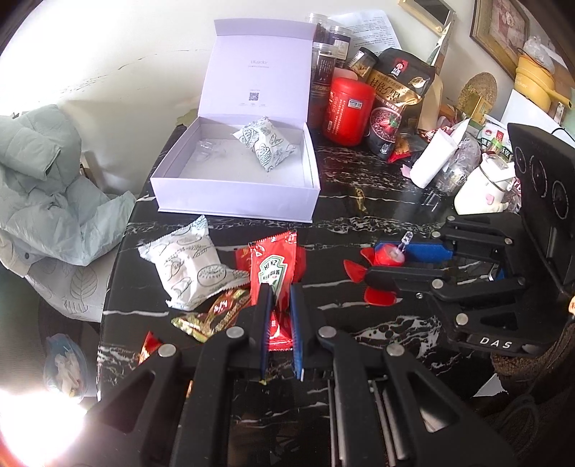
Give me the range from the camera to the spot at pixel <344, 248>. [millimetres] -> roughly 286 mm
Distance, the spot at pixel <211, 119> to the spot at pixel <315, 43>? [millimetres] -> roughly 292 mm
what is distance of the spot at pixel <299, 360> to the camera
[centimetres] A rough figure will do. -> roughly 7 cm
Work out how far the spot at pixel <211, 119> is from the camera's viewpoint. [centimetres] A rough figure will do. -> roughly 40 cm
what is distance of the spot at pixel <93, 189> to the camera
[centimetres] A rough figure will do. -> roughly 58 cm
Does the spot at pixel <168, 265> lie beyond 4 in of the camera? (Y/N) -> Y
